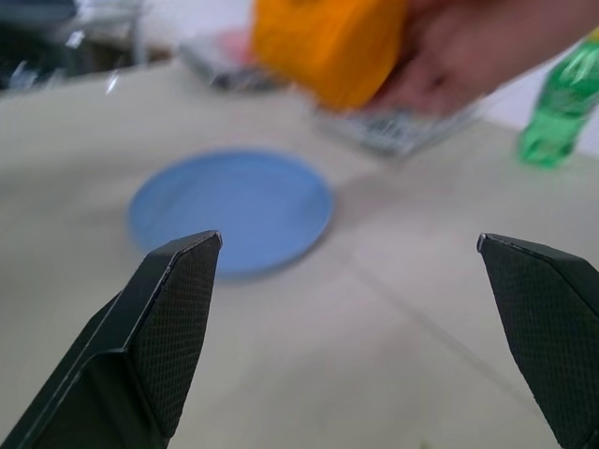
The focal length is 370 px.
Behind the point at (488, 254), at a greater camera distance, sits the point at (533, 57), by 5.7cm.
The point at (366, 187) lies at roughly 43.3cm from the camera.
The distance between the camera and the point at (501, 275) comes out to 9.3cm.
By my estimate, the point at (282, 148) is 50.7cm from the camera.
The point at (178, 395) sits 7.2cm from the camera.
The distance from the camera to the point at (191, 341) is 7.9cm.
